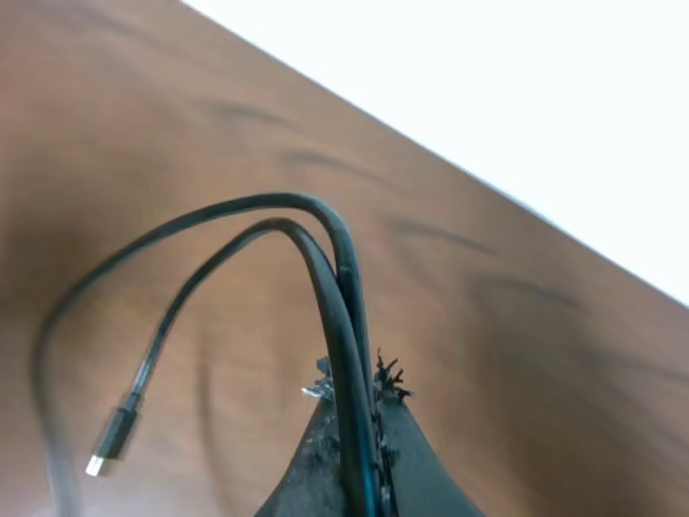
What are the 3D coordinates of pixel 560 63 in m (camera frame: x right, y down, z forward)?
(0.153, -0.138, 0.326)

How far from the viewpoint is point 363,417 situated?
0.077 metres

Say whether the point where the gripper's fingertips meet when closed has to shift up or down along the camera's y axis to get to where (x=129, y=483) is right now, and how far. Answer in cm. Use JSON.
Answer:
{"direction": "down", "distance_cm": 10.9}

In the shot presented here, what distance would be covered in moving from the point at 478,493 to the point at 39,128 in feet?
1.518

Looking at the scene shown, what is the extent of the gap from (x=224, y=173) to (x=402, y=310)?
19.7 cm

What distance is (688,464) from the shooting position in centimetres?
35.8

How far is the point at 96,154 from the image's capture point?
0.402m

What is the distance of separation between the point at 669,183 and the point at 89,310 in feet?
1.445

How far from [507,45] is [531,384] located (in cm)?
26.0

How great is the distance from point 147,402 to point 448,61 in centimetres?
34.3

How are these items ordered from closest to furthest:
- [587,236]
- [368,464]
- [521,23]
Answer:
[368,464] < [521,23] < [587,236]

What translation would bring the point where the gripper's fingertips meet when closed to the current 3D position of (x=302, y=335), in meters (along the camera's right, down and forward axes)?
(-0.033, 0.024, 0.262)

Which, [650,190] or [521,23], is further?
[650,190]

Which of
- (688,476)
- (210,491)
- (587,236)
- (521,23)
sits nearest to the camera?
(210,491)

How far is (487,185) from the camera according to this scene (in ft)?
1.486

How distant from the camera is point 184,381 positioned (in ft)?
1.078

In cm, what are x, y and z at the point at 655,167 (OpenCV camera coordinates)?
(23.1, -6.8, 34.2)

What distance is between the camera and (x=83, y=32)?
0.464m

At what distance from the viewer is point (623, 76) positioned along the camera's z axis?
0.310m

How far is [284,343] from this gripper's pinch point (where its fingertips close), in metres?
0.263

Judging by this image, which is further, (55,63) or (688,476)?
(55,63)

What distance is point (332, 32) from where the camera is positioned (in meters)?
0.420

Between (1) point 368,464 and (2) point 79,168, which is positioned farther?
(2) point 79,168

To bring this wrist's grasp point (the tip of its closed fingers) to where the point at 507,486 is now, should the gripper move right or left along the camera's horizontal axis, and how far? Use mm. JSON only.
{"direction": "right", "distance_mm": 116}

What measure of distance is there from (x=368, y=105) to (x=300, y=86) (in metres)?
0.073

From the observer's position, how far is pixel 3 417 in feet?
0.990

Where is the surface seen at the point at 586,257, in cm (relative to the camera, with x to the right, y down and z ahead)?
(22.7, -0.1, 43.4)
